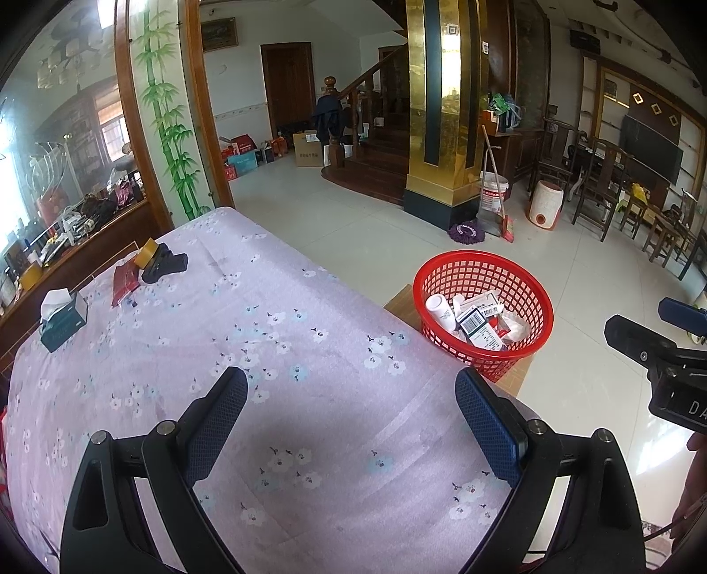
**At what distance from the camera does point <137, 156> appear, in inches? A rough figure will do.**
23

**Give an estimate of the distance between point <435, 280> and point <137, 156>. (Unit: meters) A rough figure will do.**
0.94

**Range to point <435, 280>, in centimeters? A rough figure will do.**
40

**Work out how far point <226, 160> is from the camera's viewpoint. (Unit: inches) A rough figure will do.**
135

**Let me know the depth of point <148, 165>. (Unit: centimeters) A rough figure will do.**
63

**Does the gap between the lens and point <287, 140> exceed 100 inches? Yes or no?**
yes

